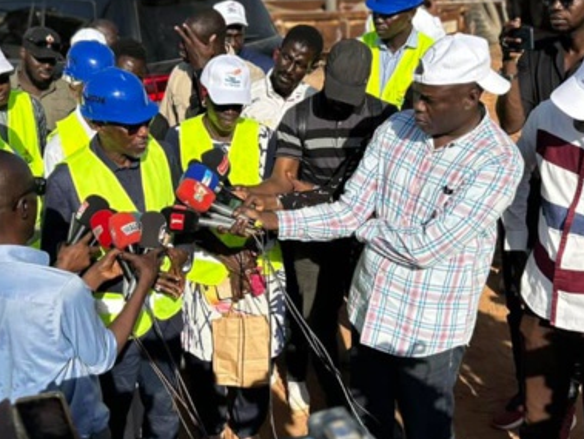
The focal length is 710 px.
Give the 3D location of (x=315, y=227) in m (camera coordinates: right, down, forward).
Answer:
(0.09, 0.03, 2.78)

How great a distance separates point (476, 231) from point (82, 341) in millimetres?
1357

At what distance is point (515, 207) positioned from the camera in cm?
307

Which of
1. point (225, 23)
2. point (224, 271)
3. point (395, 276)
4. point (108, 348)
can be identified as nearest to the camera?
point (108, 348)

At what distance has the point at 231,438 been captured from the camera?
3744 mm

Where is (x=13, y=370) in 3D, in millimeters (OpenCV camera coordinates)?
(-811, 439, 2020)

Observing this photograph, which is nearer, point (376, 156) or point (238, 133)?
point (376, 156)

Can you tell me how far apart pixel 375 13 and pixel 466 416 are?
2.36 metres

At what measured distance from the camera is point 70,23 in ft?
21.7

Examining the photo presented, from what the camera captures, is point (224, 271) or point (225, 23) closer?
point (224, 271)

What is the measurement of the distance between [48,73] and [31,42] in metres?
0.33

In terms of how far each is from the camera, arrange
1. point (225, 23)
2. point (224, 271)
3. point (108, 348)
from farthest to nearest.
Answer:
point (225, 23), point (224, 271), point (108, 348)

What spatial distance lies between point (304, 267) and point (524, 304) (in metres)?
1.13

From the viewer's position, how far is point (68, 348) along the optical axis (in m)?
2.02

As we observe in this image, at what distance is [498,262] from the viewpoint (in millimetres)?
5654

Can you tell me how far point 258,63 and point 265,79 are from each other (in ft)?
3.32

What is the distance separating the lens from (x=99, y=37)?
480 cm

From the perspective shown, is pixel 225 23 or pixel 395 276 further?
pixel 225 23

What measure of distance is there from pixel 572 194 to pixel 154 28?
4.53 metres

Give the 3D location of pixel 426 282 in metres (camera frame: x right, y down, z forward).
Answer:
(0.48, 0.23, 2.60)

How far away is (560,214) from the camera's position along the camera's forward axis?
8.82 feet

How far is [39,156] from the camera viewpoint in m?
4.18

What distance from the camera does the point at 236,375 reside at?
325cm
